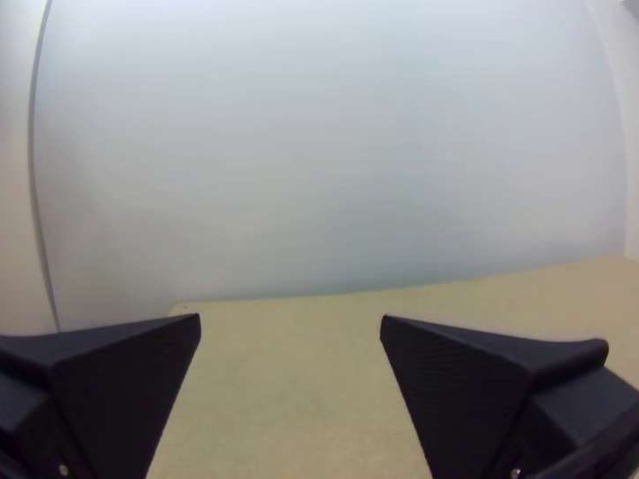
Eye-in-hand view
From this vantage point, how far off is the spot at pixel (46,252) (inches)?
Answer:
20.5
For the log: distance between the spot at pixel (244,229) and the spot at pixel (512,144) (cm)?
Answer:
64.7
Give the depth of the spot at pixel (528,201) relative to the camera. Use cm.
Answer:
64.0
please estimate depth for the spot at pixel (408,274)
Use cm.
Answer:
63.0
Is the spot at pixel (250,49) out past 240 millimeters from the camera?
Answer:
yep
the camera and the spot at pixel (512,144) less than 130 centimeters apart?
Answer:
yep
